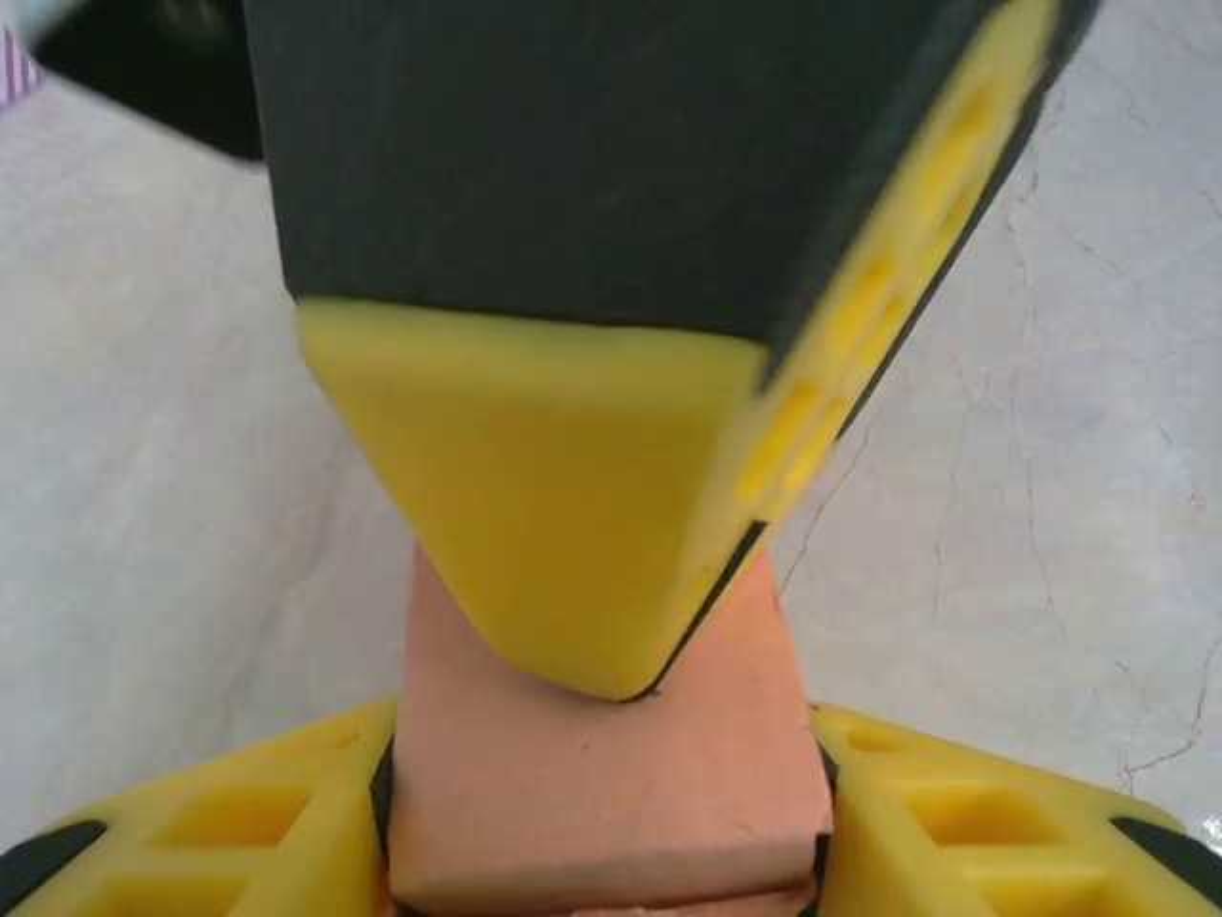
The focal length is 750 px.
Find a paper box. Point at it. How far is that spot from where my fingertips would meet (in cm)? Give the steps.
Where the fingertips would meet: at (606, 744), depth ≈ 9.3 cm
Paper box: at (592, 784), depth ≈ 7.0 cm
Forward = object depth - fingertip depth = 7.0 - 9.3 = -2.3 cm
Right of the fingertips ≈ -0.2 cm
Down from the fingertips ≈ -0.5 cm
Total distance = √(forward² + right² + down²) = √((-2.3)² + (-0.2)² + (-0.5)²) = 2.4 cm
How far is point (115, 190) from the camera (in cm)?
35.6
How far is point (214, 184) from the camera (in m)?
0.35
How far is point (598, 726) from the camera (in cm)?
7.5
